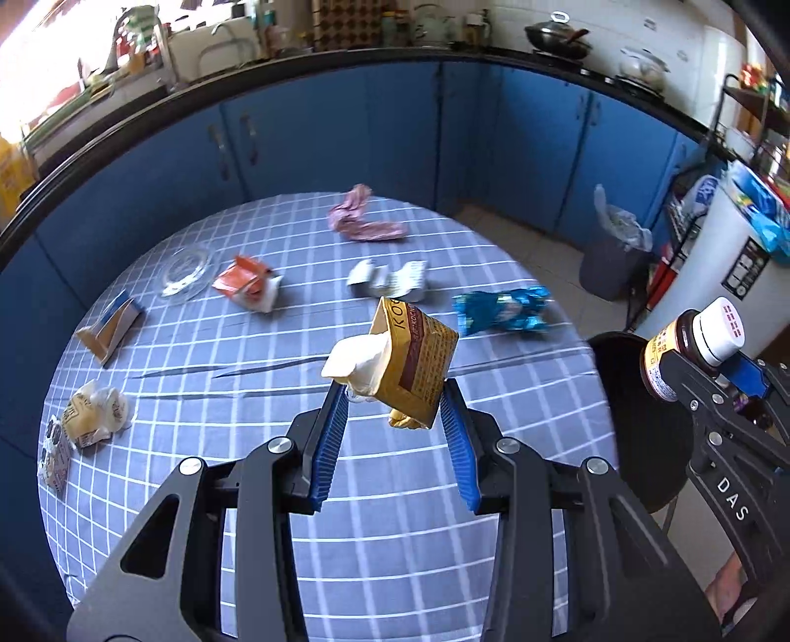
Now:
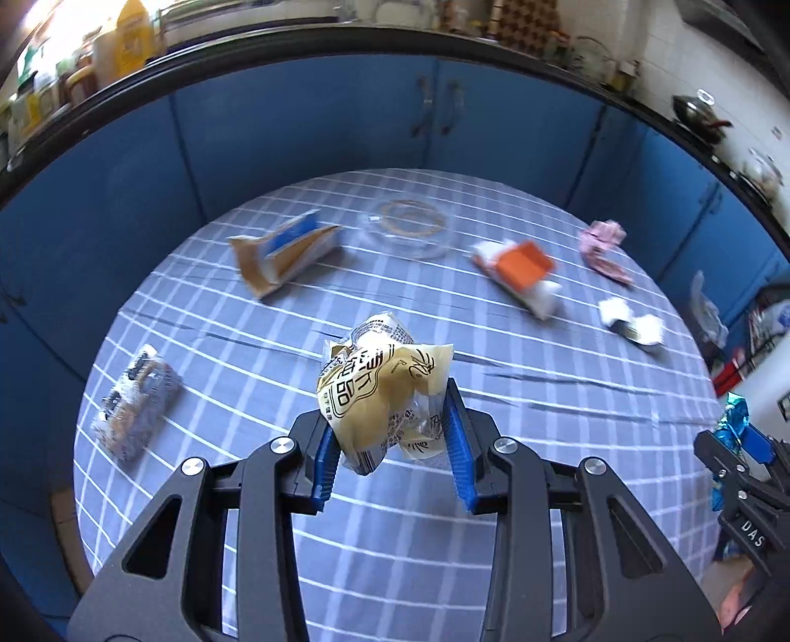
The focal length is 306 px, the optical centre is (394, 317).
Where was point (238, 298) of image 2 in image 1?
[94, 370]
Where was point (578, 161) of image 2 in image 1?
[430, 126]
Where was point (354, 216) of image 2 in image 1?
[154, 282]
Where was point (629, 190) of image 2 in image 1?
[503, 135]
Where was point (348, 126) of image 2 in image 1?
[163, 198]
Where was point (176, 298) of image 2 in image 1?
[68, 381]
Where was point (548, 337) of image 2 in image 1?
[276, 329]
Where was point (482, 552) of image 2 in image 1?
hidden
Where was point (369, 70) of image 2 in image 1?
[162, 145]
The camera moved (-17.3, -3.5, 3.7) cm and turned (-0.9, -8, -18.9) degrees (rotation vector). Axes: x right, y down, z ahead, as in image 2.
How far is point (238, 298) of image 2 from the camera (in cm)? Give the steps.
Match in image 1: (94, 370)
Lens distortion: too large to triangulate
Depth ≈ 20.4 cm
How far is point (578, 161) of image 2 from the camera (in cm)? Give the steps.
Match in image 1: (430, 126)
Lens distortion: too large to triangulate
Depth ≈ 77.4 cm
